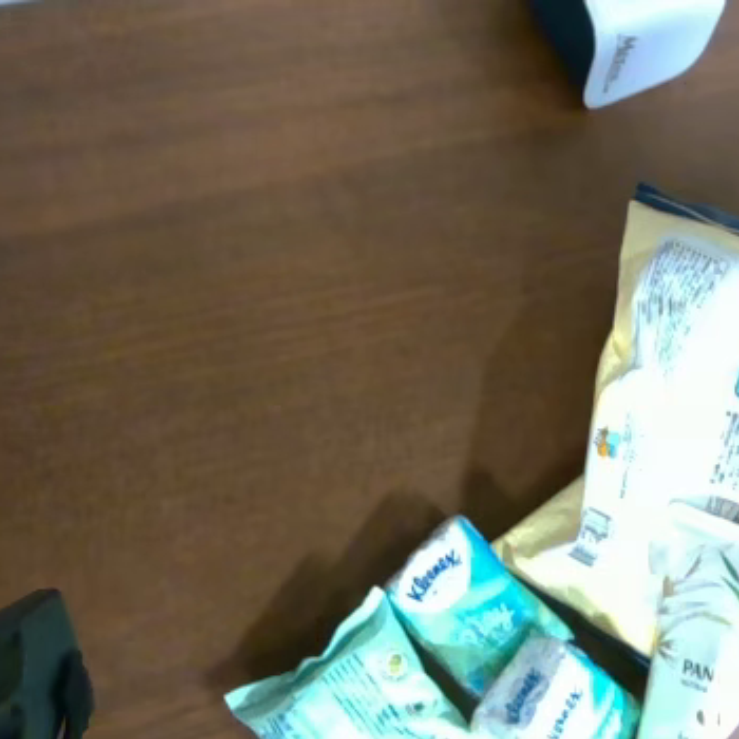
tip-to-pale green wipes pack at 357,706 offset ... Left: 25 mm / down: 177 mm / forward: 128 mm.
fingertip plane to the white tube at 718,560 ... 167 mm.
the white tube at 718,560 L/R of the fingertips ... Right.
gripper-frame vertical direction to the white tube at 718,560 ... Down.
